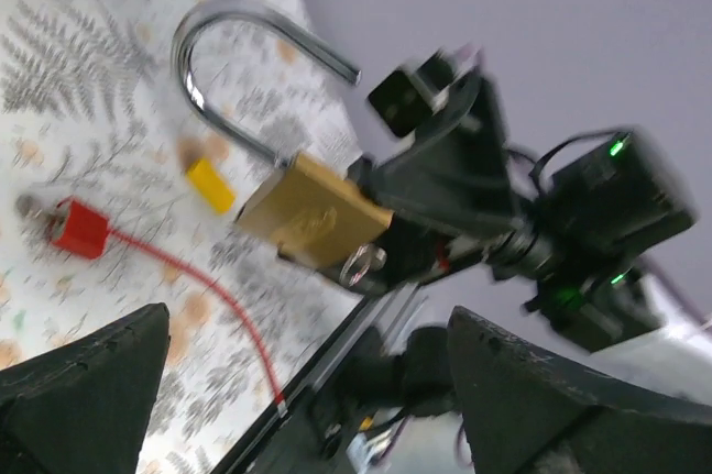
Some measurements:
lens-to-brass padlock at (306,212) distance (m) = 0.21
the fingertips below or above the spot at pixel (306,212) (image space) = below
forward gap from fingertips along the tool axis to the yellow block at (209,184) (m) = 0.25
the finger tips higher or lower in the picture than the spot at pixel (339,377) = higher
